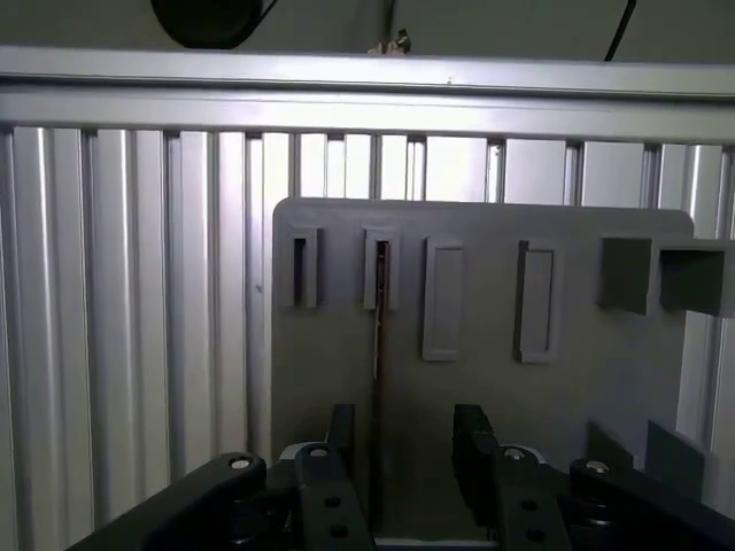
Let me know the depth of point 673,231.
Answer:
~22.1 cm
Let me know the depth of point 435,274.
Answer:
~21.4 cm
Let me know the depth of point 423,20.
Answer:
~97.6 cm
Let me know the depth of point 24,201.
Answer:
~22.0 cm
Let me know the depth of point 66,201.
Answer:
~22.0 cm
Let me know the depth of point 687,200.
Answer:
~22.7 cm
